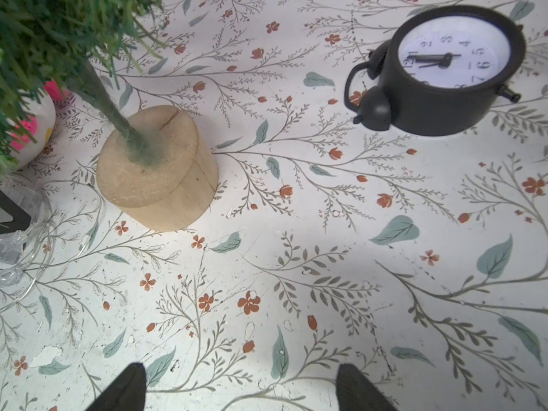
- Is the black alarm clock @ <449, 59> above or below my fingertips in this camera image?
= above
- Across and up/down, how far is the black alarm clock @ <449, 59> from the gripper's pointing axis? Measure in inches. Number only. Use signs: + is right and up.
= (6.2, 4.2)
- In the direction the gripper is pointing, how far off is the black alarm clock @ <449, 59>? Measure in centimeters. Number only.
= 17.1
